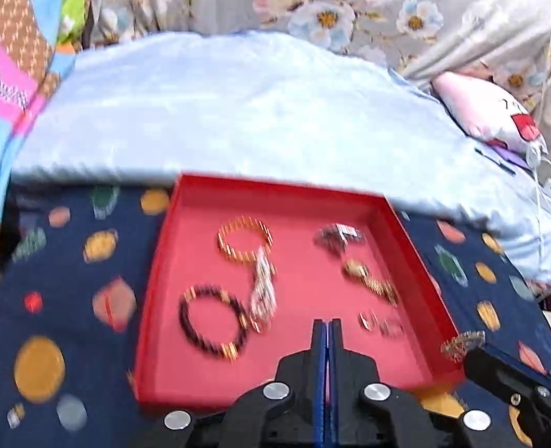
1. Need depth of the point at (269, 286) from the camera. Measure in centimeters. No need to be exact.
approximately 28 centimetres
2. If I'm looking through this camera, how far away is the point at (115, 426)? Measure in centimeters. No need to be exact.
approximately 17 centimetres
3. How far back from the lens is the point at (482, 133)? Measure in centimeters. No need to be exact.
approximately 80 centimetres
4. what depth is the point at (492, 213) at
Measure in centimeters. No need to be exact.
approximately 46 centimetres
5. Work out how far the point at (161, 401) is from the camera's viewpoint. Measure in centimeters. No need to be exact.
approximately 15 centimetres
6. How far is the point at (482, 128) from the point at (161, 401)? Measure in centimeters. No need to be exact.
approximately 103 centimetres
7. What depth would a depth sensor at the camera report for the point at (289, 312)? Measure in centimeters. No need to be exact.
approximately 28 centimetres
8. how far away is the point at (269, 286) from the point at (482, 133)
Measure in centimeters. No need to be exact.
approximately 88 centimetres
